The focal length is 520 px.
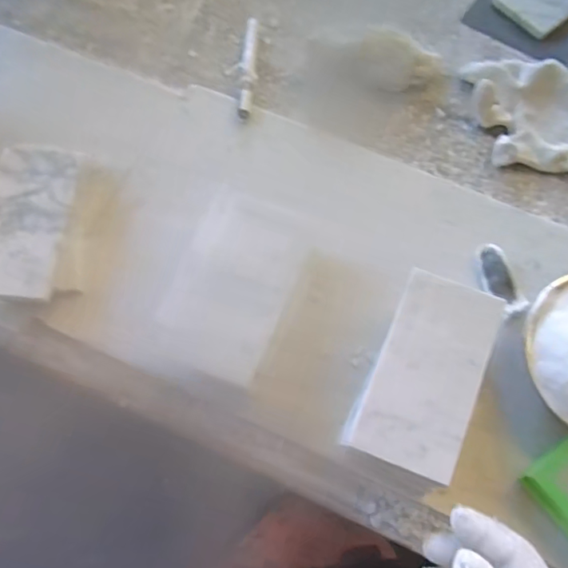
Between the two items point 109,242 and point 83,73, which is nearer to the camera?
point 109,242

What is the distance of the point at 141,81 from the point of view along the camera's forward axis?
2.035ft

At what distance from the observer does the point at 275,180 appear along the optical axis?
21.56 inches

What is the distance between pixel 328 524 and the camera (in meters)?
0.616

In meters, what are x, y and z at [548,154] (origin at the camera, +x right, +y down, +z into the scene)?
(0.270, -0.130, 0.541)

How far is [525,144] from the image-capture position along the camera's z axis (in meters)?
0.543

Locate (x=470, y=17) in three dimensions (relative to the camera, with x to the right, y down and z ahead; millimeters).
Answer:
(218, -305, 640)

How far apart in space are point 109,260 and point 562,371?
1.368 feet

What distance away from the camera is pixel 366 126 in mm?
573

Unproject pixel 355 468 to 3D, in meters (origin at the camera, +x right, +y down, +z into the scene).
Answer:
(0.062, 0.161, 0.435)

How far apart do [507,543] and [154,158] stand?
1.584 ft

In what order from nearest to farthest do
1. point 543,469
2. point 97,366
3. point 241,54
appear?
point 543,469
point 97,366
point 241,54

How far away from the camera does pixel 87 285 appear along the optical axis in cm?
50.9

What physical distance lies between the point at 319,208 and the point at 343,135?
9.4 centimetres

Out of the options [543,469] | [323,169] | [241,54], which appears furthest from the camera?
[241,54]

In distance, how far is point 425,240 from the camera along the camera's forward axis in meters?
0.515

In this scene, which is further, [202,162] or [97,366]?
[202,162]

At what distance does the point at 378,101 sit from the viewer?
0.586 m

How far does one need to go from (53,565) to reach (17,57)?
0.605m

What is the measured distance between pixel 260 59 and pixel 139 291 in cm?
31.1

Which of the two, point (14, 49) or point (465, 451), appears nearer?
point (465, 451)

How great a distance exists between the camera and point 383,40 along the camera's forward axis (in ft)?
1.888

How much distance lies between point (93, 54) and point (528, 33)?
0.499 meters
